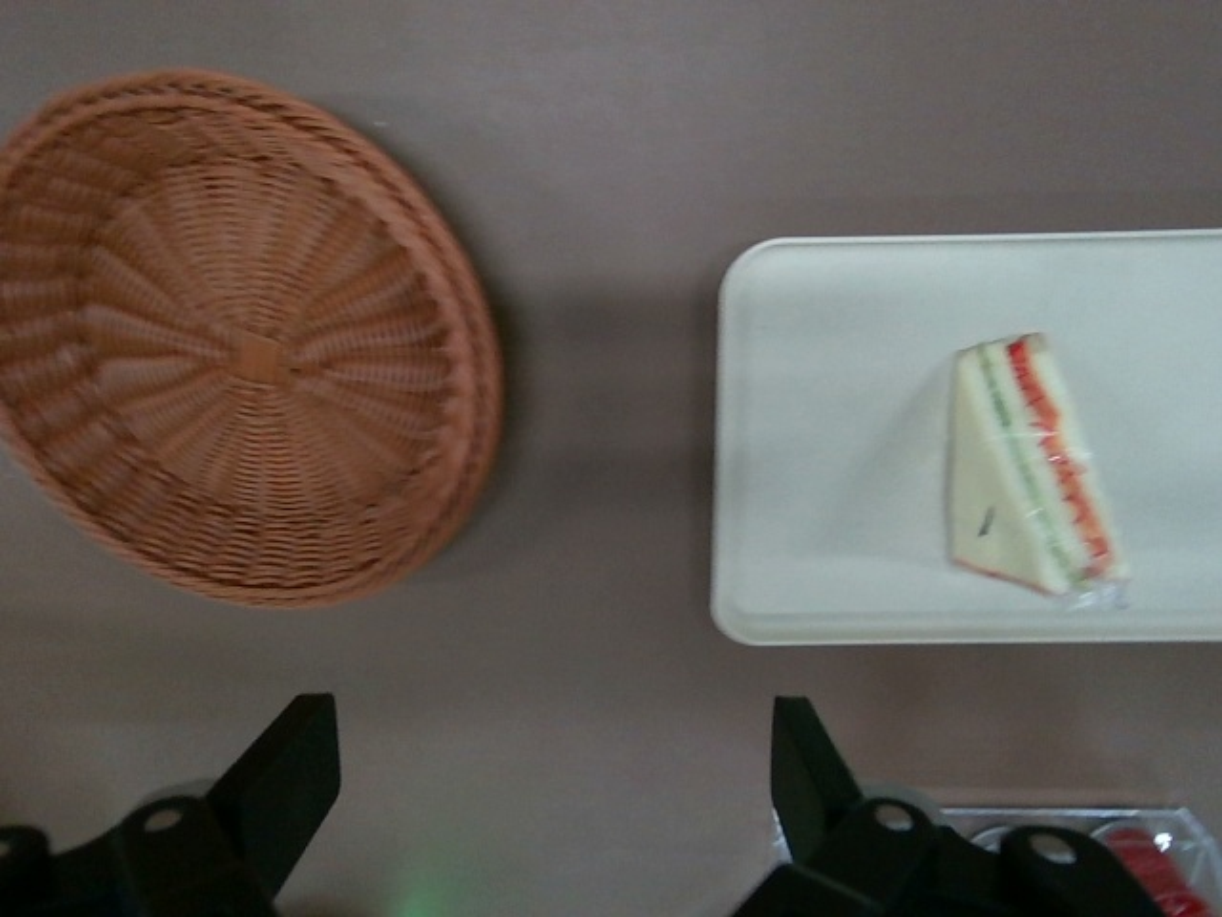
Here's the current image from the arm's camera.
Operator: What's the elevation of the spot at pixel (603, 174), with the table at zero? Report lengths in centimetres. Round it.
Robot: 0
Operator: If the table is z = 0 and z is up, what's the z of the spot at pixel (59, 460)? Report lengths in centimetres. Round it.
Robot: 5
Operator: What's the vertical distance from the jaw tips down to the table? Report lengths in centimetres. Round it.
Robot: 30
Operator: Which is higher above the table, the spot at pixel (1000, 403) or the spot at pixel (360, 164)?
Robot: spot at pixel (360, 164)
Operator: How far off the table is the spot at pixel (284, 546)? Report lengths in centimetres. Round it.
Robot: 3
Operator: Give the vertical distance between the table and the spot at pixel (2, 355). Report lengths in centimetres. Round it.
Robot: 5
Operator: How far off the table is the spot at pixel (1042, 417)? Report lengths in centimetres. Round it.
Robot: 4
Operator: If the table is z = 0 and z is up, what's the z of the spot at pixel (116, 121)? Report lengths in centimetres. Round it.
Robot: 5
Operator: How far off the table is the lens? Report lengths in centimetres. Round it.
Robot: 44
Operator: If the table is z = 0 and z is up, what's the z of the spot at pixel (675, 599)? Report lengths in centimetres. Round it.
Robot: 0
